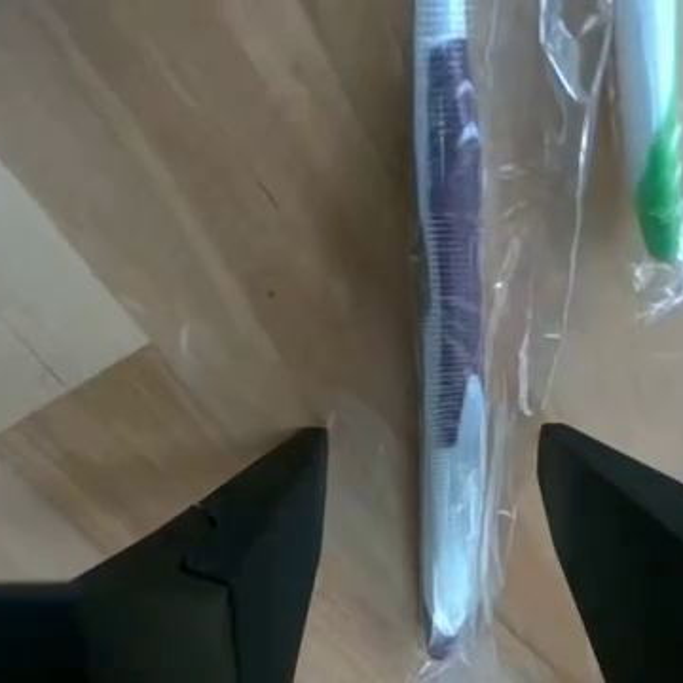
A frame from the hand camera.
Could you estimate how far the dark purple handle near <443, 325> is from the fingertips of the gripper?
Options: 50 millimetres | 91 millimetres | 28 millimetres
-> 28 millimetres
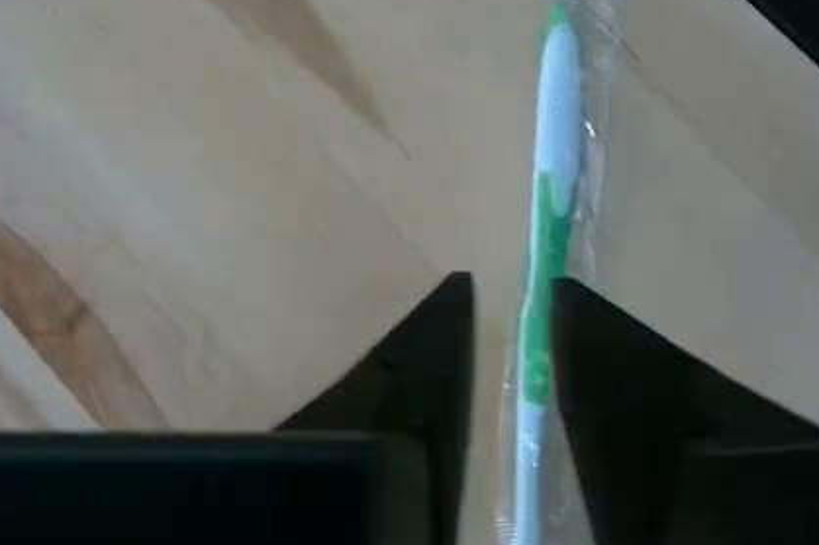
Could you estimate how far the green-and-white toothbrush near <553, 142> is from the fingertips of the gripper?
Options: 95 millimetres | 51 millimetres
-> 95 millimetres
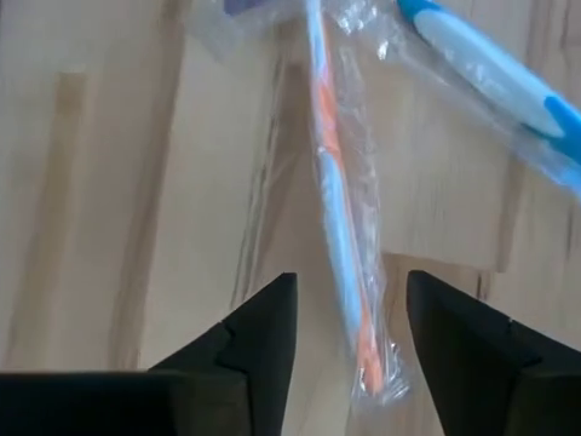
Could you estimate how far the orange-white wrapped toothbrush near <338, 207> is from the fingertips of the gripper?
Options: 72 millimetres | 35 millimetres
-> 35 millimetres
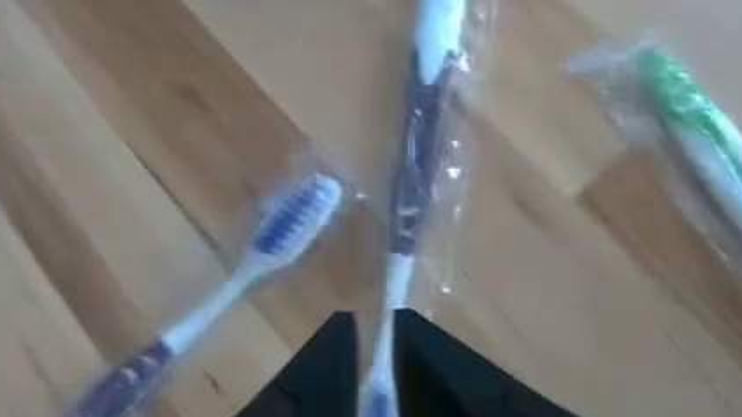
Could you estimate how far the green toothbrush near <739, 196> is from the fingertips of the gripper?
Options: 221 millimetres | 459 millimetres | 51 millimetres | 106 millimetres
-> 106 millimetres
